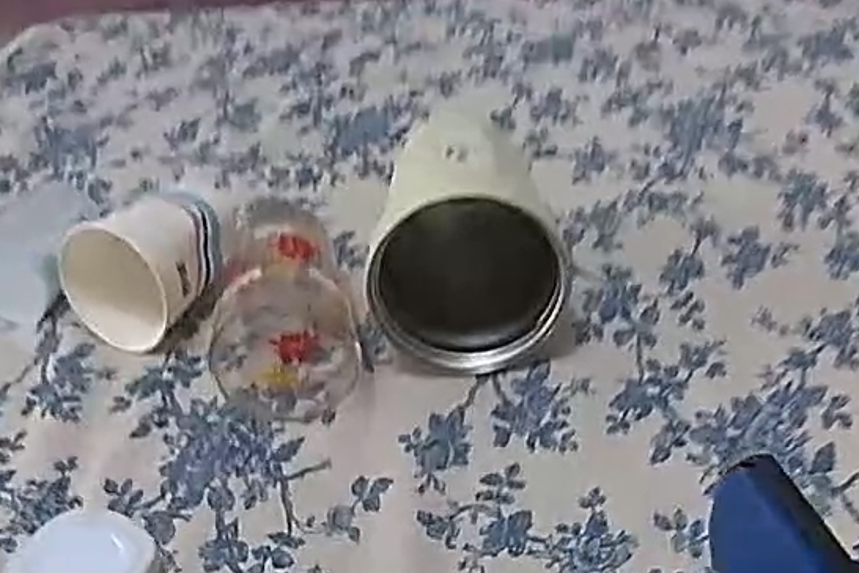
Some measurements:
* **estimated width of the white paper cup near (136, 269):** 3 inches.
* **the white paper cup near (136, 269) z distance from camera:** 20 inches.
